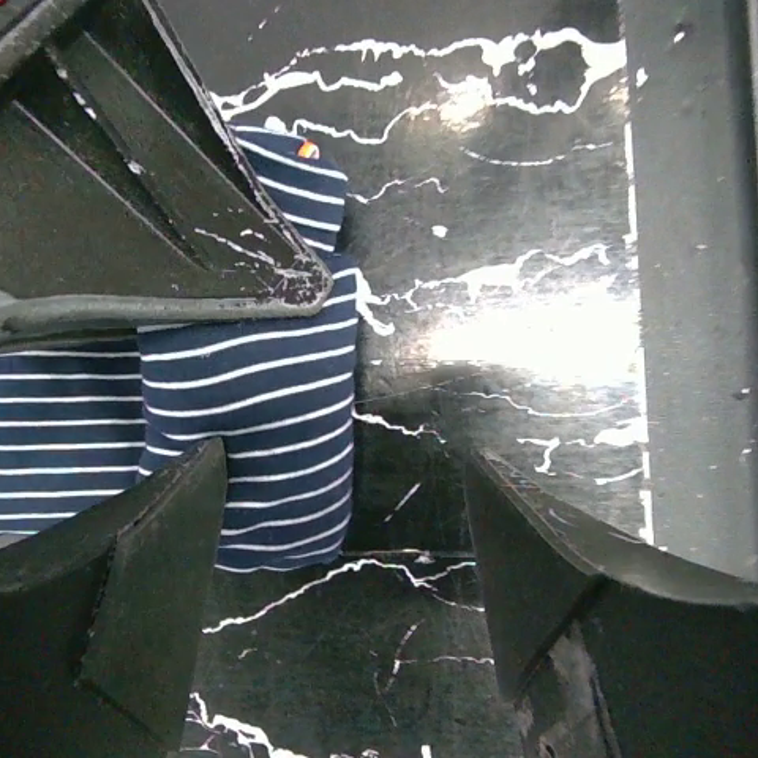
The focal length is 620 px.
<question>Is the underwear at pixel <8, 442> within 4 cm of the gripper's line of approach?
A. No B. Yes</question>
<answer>A. No</answer>
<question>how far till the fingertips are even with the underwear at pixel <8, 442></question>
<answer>0.013 m</answer>
